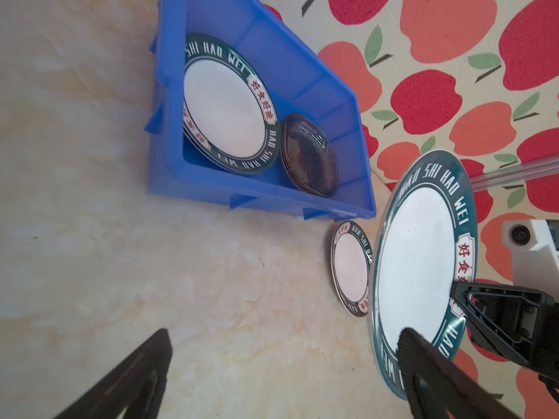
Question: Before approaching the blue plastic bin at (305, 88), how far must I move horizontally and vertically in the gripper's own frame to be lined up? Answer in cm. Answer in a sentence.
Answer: Aligning the claw with the blue plastic bin at (305, 88) in the gripper's frame takes 4.2 cm right and 7.4 cm up.

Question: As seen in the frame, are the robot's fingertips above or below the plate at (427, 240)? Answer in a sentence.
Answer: In the frame, the robot's fingertips are below the plate at (427, 240).

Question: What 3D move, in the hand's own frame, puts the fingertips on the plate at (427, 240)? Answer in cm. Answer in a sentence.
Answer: Using the gripper's own axes, the move from the fingertips to the plate at (427, 240) is 12.8 cm right, 3.2 cm down and 11.0 cm forward.

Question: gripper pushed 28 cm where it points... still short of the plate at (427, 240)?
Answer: No.

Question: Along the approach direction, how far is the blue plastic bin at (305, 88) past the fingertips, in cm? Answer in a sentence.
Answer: Only counting the approach direction, the blue plastic bin at (305, 88) is forward of the fingertip plane by 41.5 cm.

